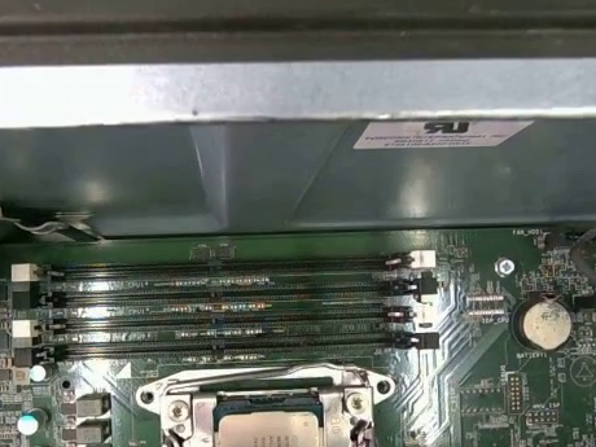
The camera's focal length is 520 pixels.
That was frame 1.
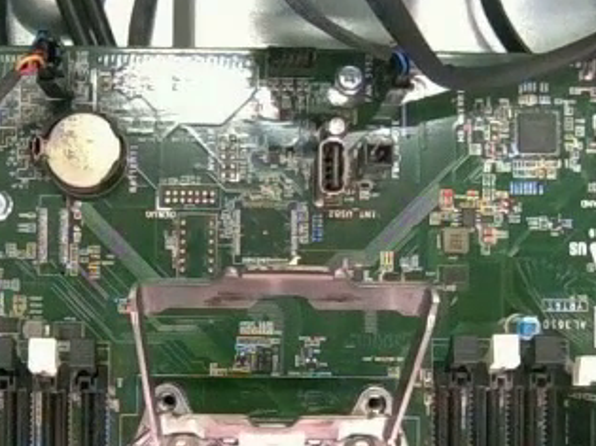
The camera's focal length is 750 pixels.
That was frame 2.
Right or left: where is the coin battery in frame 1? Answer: right
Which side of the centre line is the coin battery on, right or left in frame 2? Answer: left
